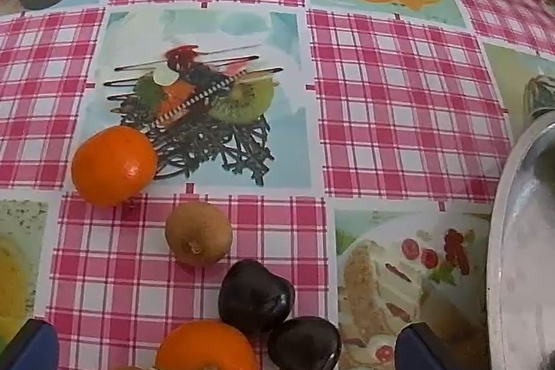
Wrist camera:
Q1. If detections are sorted by top-left-origin y in ascending order, which comes first, the kiwi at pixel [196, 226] or the orange fruit at pixel [111, 166]?
A1. The orange fruit.

Q2. If the photo is rotated 90 degrees clockwise, which ends up farther left: the orange fruit at pixel [111, 166] or the kiwi?
A2. The kiwi.

Q3. Is the kiwi's pixel column index in the image lower than the orange fruit at pixel [111, 166]'s?
A3. No.

Q4. Which would a vertical shutter slit moving right-to-left across the frame expose last, the orange fruit at pixel [111, 166] or the kiwi?
A4. The orange fruit.

